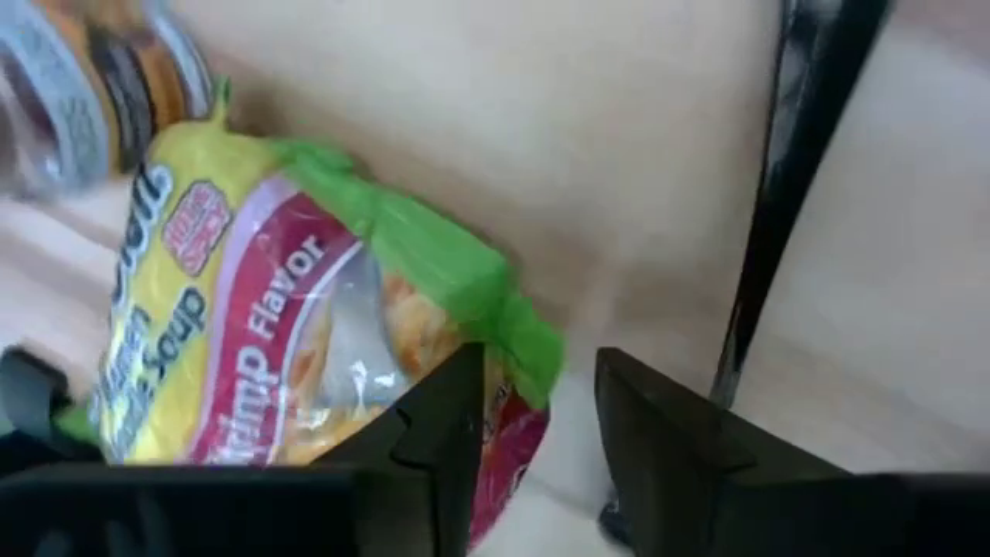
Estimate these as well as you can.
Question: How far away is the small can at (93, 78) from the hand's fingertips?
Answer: 4.2 in

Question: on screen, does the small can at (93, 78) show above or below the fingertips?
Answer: above

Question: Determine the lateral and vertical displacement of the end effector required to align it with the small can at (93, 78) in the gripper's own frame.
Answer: left: 3.5 in; up: 2.3 in

